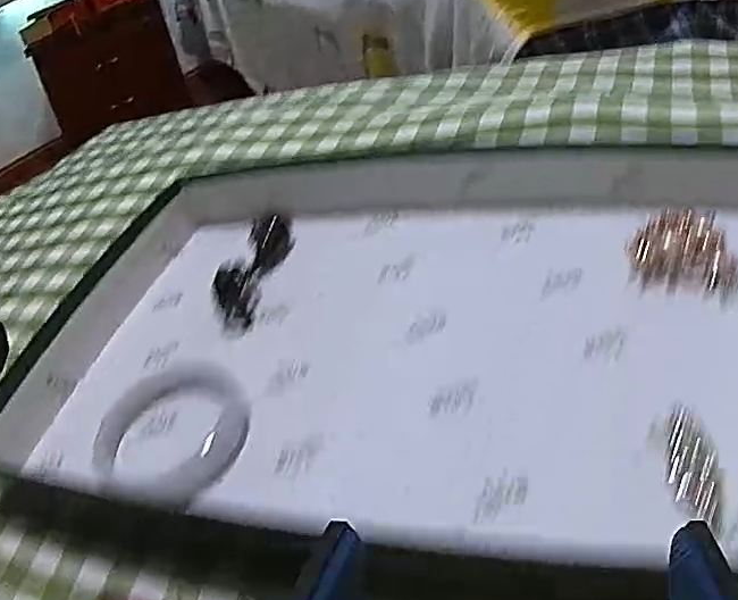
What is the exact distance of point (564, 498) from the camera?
199 millimetres

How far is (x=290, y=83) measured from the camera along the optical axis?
125.4 centimetres

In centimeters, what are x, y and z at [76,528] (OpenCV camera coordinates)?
(-11.9, 8.5, 24.9)

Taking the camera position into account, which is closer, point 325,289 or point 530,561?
point 530,561

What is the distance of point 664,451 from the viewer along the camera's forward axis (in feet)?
0.659

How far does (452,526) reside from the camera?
0.204 m

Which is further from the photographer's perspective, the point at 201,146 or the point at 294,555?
the point at 201,146

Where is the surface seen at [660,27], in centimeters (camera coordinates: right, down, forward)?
(27.9, -28.2, 62.5)

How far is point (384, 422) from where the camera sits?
24.6 centimetres

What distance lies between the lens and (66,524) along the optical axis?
0.253 metres

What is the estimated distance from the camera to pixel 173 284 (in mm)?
367

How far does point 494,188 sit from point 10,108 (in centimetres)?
249.5

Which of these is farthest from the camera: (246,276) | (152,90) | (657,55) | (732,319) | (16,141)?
(16,141)

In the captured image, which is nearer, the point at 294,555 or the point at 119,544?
the point at 294,555

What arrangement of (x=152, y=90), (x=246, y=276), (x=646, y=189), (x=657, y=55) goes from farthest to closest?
(x=152, y=90)
(x=657, y=55)
(x=246, y=276)
(x=646, y=189)

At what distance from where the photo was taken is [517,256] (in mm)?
301

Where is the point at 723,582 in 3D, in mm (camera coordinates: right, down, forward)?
(50, 41, 86)

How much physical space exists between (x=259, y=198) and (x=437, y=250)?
0.385ft

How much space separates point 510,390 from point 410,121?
0.261 m

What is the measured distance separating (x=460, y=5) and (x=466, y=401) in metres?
0.445

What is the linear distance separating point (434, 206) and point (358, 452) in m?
0.151

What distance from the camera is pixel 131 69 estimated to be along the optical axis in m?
2.074
